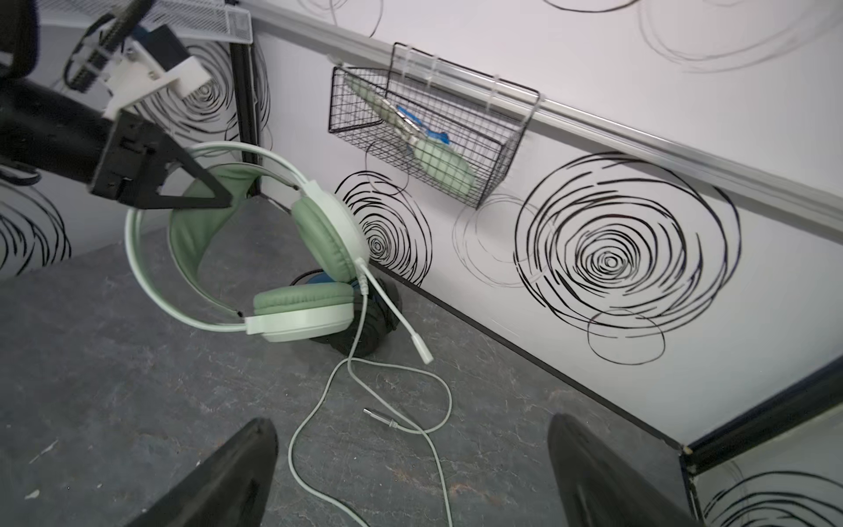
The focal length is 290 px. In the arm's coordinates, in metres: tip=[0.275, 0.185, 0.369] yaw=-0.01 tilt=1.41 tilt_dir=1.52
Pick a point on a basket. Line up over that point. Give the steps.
Basket: at (396, 119)
Going straight down, the gripper lands: below the image
Error right in the image ≈ -0.019 m
Error up in the image ≈ 0.388 m
Image right, in the arm's axes = (cos(yaw), sin(yaw)) = (cos(-0.01), sin(-0.01)) = (1.000, -0.010)
Image up, in the arm's axes = (-sin(yaw), cos(yaw)) = (0.010, 1.000)
Move = error right · image right + error up · image up = -0.019 · (1.000, -0.010) + 0.388 · (0.010, 1.000) = (-0.015, 0.388) m
Target = tip + move = (0.275, 0.185) + (-0.015, 0.388) = (0.260, 0.573) m
Distance to move = √((-0.015)² + 0.388²) = 0.388 m
Lined up before the move (within 0.02 m)? 0.388 ≥ 0.02, so no
